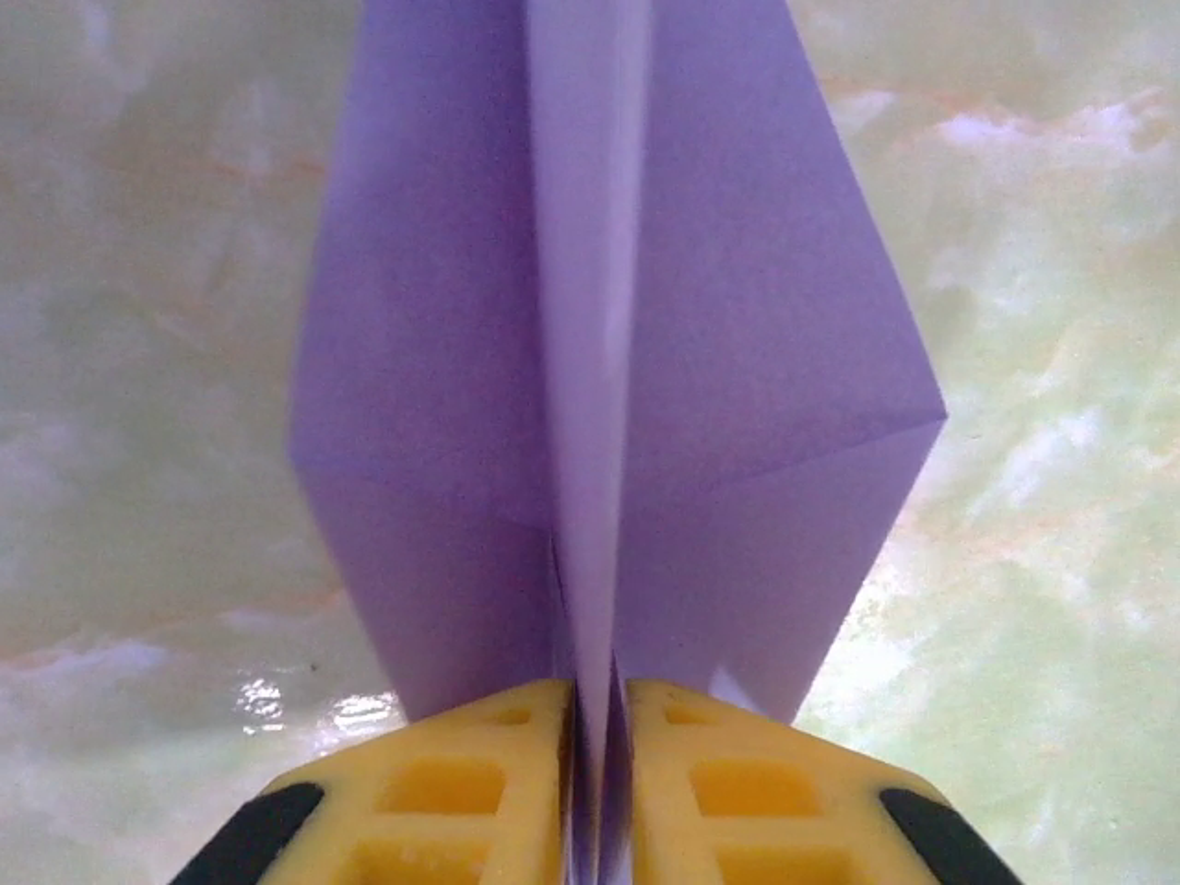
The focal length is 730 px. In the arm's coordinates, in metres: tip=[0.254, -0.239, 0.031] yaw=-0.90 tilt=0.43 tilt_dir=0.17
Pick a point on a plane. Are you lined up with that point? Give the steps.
Plane: pixel (609, 330)
Going straight down, the gripper lands at: (598, 668)
Gap right in the image ≈ 0.004 m
Gap up in the image ≈ 0.044 m
Image right, in the arm's axes = (cos(yaw), sin(yaw)) = (cos(-0.90), sin(-0.90)) = (0.622, -0.783)
Image up, in the arm's axes = (-sin(yaw), cos(yaw)) = (0.783, 0.622)
Move = gap right · image right + gap up · image up = 0.004 · (0.622, -0.783) + 0.044 · (0.783, 0.622) = (0.037, 0.024) m
Target = tip + move = (0.254, -0.239) + (0.037, 0.024) = (0.291, -0.215) m
Distance to move = √(0.037² + 0.024²) = 0.044 m
Lined up (within 0.02 m)? 0.044 ≥ 0.02, so no
